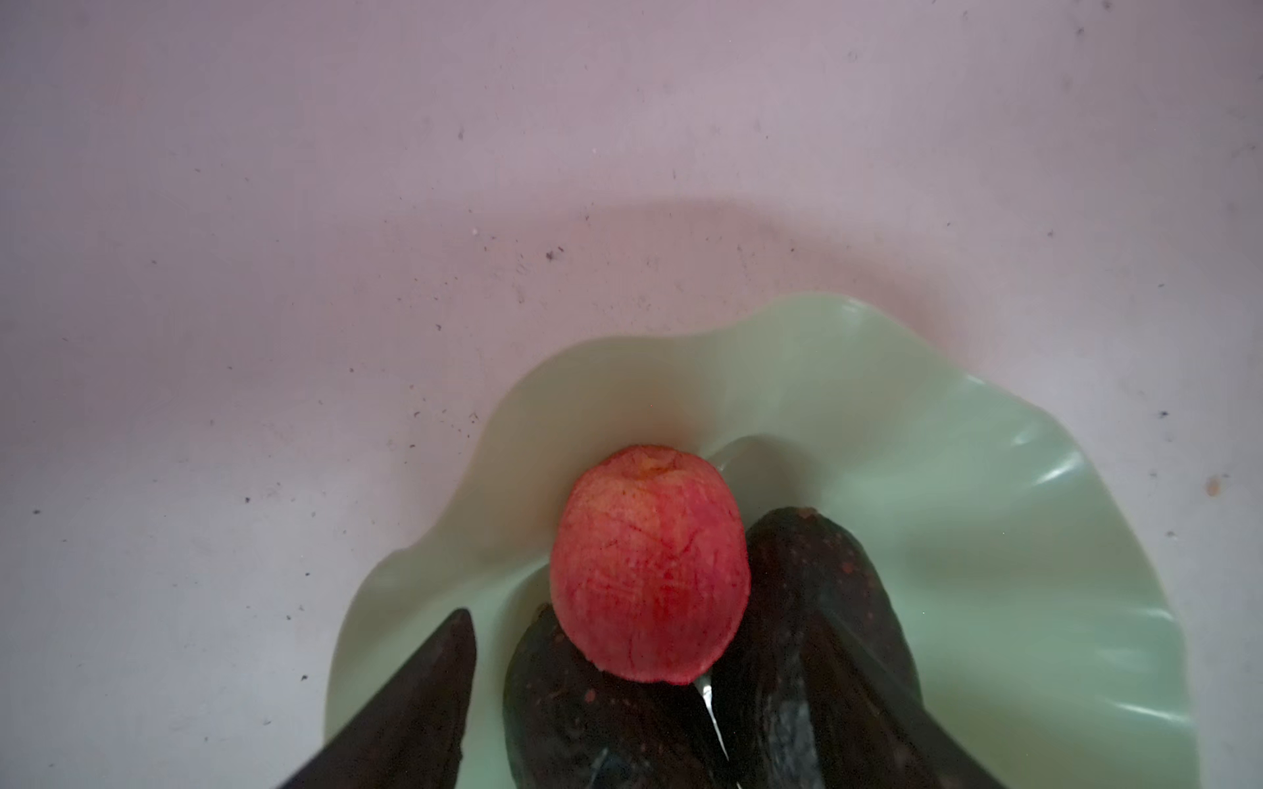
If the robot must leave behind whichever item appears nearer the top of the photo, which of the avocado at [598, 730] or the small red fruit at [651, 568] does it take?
the avocado
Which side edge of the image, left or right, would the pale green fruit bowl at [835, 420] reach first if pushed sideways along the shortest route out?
right
